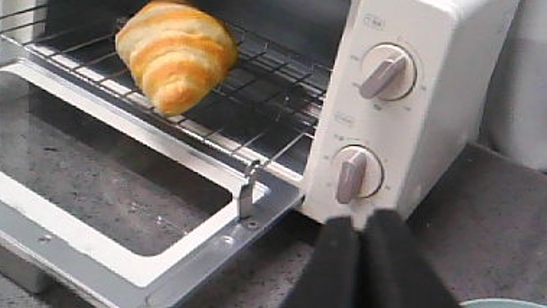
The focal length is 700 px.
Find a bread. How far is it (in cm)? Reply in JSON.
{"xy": [178, 51], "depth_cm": 49.7}
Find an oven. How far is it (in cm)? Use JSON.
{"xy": [367, 22], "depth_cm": 43.8}
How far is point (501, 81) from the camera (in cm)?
75.2
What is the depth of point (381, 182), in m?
0.461
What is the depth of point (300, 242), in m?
0.508
